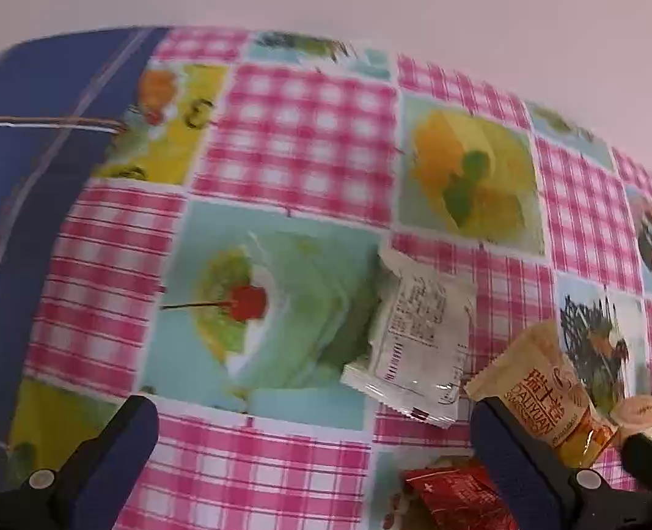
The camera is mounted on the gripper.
viewer distance to point (280, 404) - 170 millimeters
deeper of point (489, 501) and point (574, 265) - point (574, 265)
sensor-to-point (582, 78) distance - 257 millimeters
point (200, 22) z-depth - 276 millimeters
